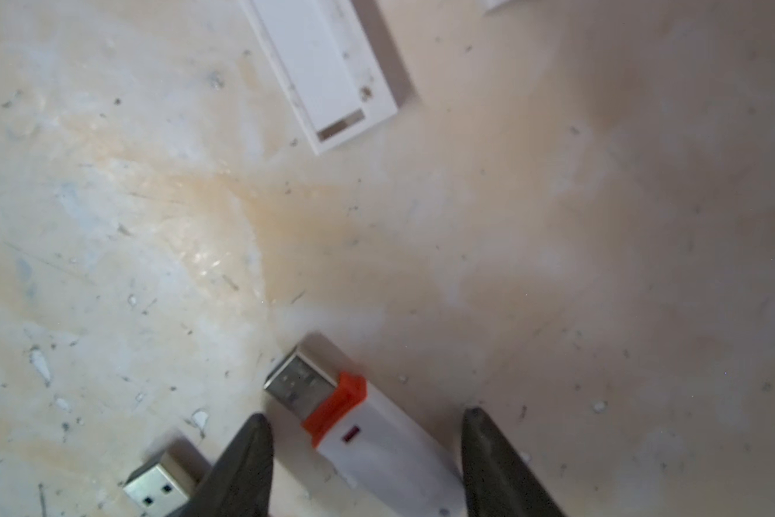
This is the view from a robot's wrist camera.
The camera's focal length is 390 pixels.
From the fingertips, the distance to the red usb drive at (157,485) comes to 5.2 centimetres.
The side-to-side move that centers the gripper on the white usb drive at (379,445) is 0.3 centimetres to the right.
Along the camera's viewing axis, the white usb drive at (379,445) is 9.3 centimetres out.
